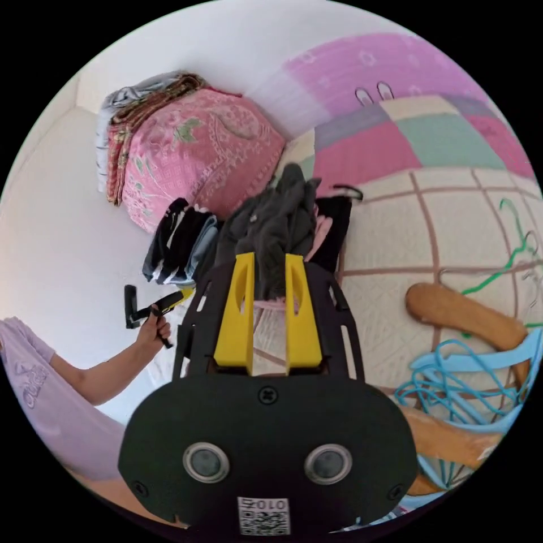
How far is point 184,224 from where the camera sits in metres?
0.541

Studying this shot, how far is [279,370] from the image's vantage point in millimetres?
361

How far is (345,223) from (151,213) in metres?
1.156

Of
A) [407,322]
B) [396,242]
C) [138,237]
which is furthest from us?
[138,237]

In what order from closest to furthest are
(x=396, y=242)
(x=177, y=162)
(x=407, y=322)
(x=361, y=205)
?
(x=407, y=322), (x=396, y=242), (x=361, y=205), (x=177, y=162)

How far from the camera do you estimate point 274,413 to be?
0.040m

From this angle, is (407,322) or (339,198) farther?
(339,198)

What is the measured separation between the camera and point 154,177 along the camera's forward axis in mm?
559

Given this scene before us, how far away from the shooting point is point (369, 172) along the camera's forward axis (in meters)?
0.397

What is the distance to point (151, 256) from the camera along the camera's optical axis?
1.598 ft

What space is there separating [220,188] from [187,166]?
19.3cm

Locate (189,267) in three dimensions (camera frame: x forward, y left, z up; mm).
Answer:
(570, 323, 40)

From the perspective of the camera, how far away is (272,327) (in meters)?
0.438

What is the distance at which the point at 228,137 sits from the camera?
58.4cm

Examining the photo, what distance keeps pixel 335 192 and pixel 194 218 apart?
0.541 metres

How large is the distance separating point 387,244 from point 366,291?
126 mm

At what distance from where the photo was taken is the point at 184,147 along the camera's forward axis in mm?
494

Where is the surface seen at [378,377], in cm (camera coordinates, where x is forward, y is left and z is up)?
(21.0, -19.1, -17.9)

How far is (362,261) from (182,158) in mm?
802

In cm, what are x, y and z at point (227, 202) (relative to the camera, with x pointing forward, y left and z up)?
(69.2, 21.4, 36.0)

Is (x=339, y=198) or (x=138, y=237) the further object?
(x=138, y=237)

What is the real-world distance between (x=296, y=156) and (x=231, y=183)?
38.6cm
